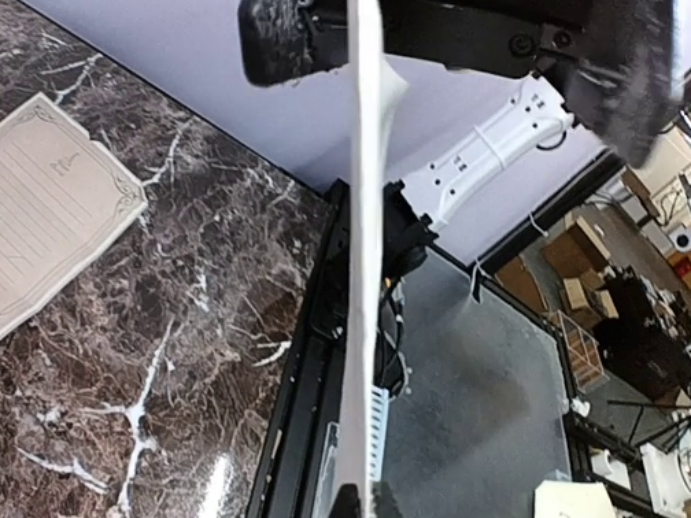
Camera distance of pixel (414, 152)?
1. 34.9 cm
2. 99.2 cm
3. 70.1 cm
4. 49.5 cm
=> 3
Given pixel (84, 333) and pixel (414, 273), return the one closer to the camera.
1. pixel (414, 273)
2. pixel (84, 333)
=> 2
What's the distance to pixel (576, 254) from the camera position?
1. 340.3 cm
2. 171.5 cm
=> 1
Estimate the camera's range to pixel (496, 473).
1. 53.6 cm
2. 108.0 cm
3. 217.7 cm
=> 1
